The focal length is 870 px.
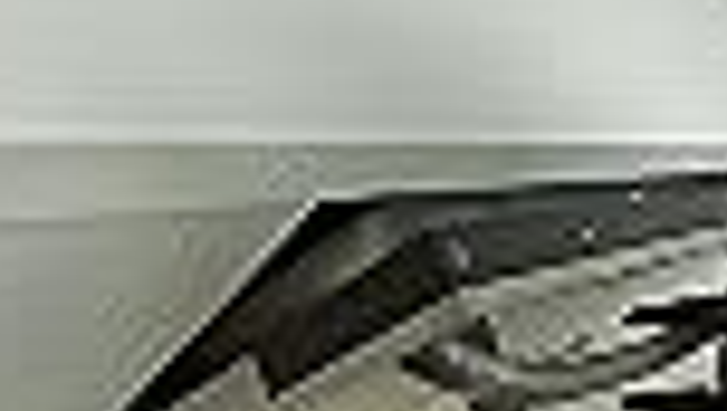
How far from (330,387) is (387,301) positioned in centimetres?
7.4

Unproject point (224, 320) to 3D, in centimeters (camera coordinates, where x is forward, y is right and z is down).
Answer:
(48.8, -7.9, 6.5)

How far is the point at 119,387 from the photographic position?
19.70 inches

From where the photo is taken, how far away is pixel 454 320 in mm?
414

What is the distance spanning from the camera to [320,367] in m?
0.449

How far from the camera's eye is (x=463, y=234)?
1.404 feet

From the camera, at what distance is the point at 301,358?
0.455m

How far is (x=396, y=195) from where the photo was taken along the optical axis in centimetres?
42.1

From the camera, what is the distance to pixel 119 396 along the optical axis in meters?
0.514

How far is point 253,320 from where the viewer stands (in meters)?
0.481

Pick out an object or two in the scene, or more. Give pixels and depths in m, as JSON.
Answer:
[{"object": "dishwasher", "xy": [521, 253], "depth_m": 0.447}]

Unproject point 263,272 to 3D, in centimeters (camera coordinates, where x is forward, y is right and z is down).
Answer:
(46.3, -5.4, 3.6)

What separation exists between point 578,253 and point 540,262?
0.043m
